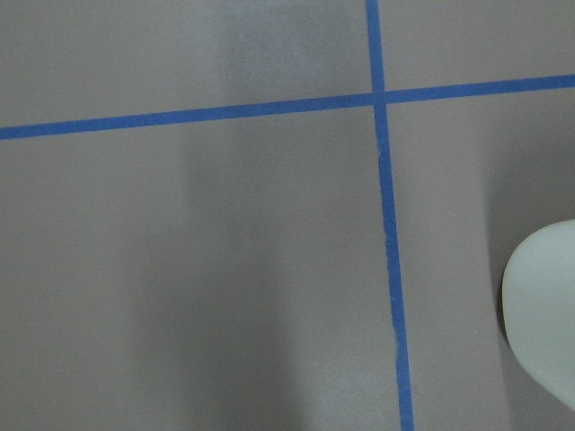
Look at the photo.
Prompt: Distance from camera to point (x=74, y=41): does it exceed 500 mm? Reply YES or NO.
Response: NO.

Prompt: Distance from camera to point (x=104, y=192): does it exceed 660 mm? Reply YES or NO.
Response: NO.

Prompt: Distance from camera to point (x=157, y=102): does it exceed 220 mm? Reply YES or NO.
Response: YES.

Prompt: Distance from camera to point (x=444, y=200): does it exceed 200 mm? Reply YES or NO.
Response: YES.

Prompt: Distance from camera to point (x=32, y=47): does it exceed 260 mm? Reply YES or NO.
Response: YES.

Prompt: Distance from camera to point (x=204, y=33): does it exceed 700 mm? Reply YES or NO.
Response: NO.

